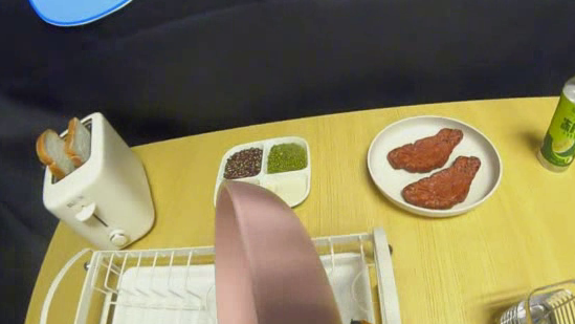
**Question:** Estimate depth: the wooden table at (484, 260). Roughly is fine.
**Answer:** The wooden table at (484, 260) sits about 14 inches away.

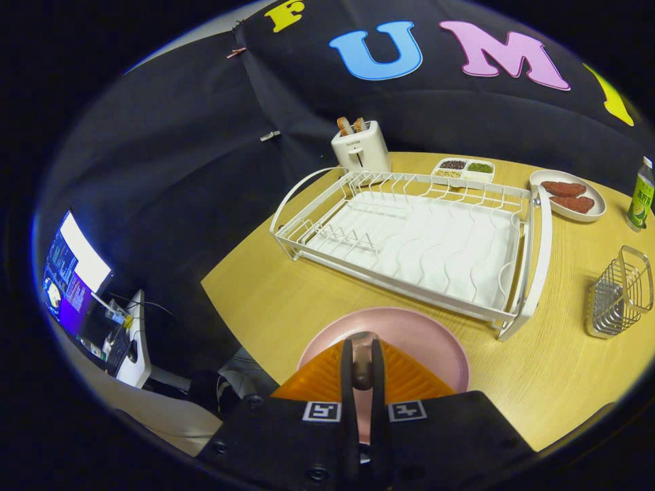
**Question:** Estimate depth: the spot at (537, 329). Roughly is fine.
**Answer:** The spot at (537, 329) sits about 6 inches away.

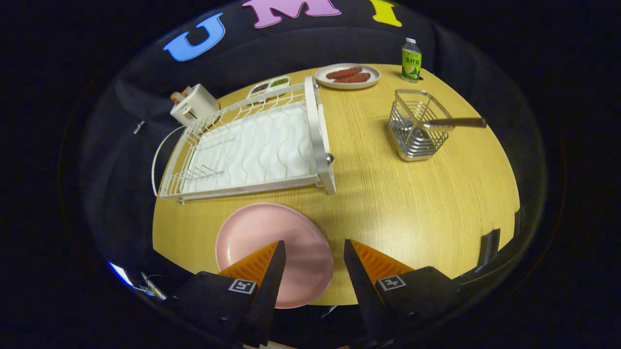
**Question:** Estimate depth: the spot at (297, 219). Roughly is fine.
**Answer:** The spot at (297, 219) sits about 9 inches away.

